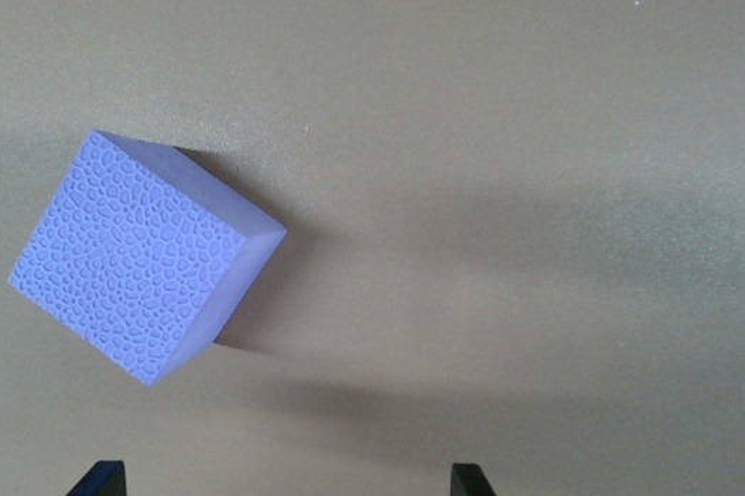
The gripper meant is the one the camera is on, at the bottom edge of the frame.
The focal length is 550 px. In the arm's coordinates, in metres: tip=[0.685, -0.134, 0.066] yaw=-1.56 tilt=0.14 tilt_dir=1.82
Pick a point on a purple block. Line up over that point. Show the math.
Purple block: at (143, 253)
Spot straight below the gripper: (320, 413)
Gap right in the image ≈ -0.045 m
Gap up in the image ≈ 0.073 m
Image right, in the arm's axes = (cos(yaw), sin(yaw)) = (cos(-1.56), sin(-1.56)) = (0.011, -1.000)
Image up, in the arm's axes = (-sin(yaw), cos(yaw)) = (1.000, 0.011)
Move = gap right × image right + gap up × image up = -0.045 × (0.011, -1.000) + 0.073 × (1.000, 0.011) = (0.073, 0.046) m
New position = tip + move = (0.685, -0.134) + (0.073, 0.046) = (0.758, -0.088) m
Distance to move = √(0.073² + 0.046²) = 0.086 m
Lined up already (within 0.02 m)? 0.086 ≥ 0.02, so no
